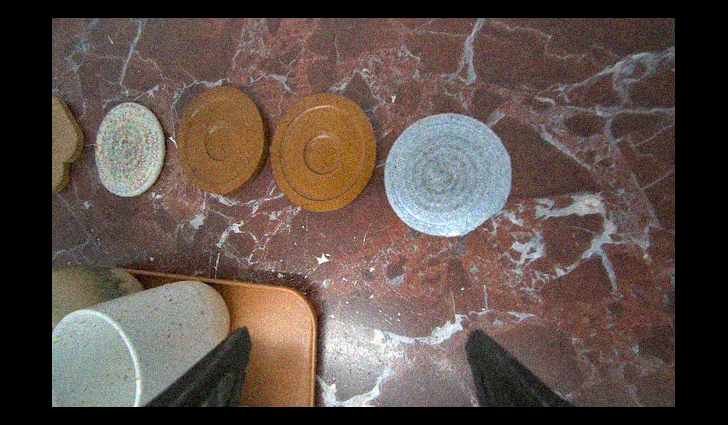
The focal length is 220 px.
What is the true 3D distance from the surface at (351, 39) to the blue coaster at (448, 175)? roughly 6.4 inches
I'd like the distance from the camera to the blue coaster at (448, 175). roughly 7.8 inches
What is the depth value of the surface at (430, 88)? roughly 8.2 inches
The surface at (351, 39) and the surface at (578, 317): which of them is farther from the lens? the surface at (351, 39)
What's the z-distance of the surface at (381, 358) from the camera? roughly 8.4 inches
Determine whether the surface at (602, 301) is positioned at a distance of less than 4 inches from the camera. nope
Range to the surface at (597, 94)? roughly 7.2 inches
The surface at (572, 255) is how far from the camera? roughly 7.3 inches
